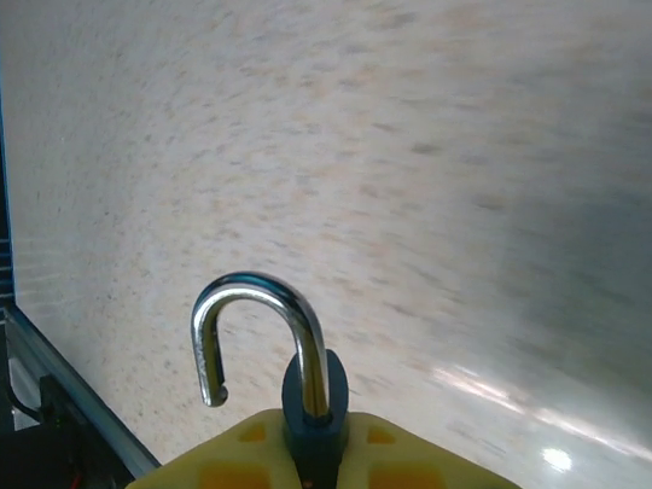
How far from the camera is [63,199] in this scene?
378 mm

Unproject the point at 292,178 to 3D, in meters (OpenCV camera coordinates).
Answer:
(-0.012, -0.024, 0.171)

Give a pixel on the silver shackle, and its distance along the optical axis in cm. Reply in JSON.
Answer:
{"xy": [258, 287], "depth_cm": 7.3}

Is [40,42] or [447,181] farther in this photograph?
[40,42]

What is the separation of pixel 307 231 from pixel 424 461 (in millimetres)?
107

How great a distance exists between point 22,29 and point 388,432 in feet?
1.659

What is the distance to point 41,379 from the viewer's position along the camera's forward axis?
0.450 meters

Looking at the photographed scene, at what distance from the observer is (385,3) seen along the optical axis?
0.449 ft

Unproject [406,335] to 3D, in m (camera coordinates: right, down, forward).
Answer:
(0.024, 0.027, 0.140)

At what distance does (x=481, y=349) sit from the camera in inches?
4.82

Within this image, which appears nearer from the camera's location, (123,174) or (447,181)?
(447,181)

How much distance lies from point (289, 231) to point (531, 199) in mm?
89

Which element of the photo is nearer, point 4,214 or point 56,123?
point 56,123

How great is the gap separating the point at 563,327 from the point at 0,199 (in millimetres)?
683

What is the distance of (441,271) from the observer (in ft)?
0.425

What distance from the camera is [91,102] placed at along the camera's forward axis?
0.313 metres

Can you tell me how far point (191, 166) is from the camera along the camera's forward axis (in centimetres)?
22.4

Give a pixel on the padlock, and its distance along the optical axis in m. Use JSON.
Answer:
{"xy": [315, 396], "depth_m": 0.074}

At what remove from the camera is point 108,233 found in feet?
1.022
